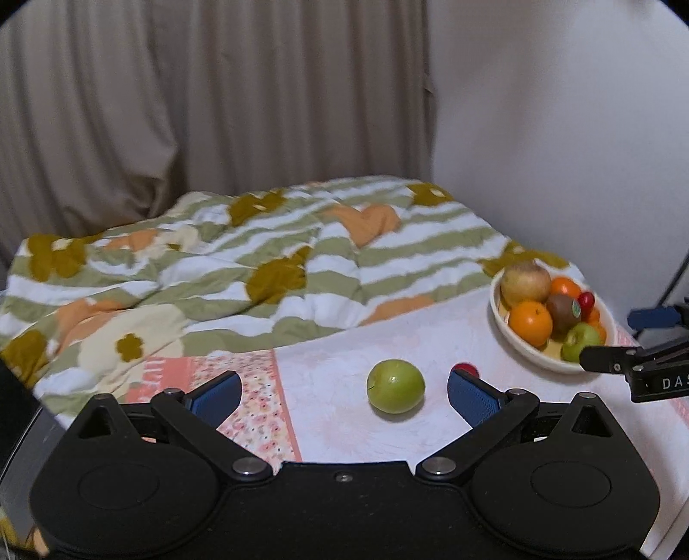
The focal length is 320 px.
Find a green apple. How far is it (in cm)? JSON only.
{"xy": [395, 386], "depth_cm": 28.1}
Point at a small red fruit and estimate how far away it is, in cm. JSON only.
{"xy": [587, 300], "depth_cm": 33.9}
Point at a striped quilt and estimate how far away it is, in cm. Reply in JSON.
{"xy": [254, 271], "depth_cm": 78.6}
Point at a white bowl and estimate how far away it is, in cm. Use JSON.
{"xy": [532, 354], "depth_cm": 31.4}
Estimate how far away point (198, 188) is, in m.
1.19
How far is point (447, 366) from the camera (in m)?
0.35
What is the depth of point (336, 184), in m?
1.25
